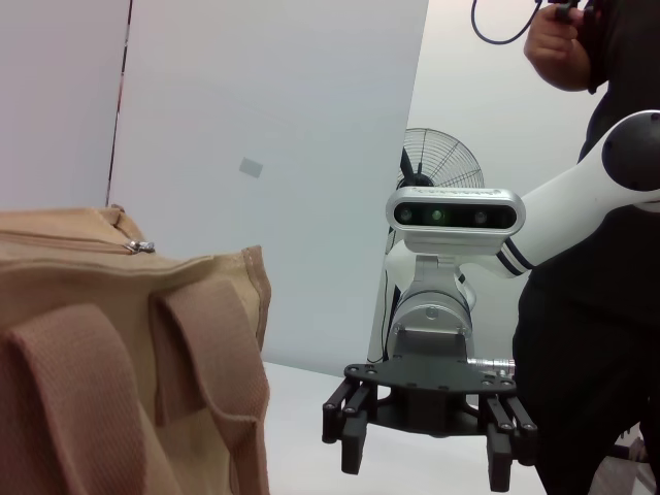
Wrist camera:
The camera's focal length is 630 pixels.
**Let me know the depth of point [78, 191].
A. 821 millimeters
B. 2460 millimeters
C. 1421 millimeters
D. 4259 millimeters**
A

**Let me know the depth of point [287, 361].
A. 1312 millimeters
B. 616 millimeters
C. 899 millimeters**
C

**Let me know the depth of point [341, 220].
A. 1731 millimeters
B. 870 millimeters**
B

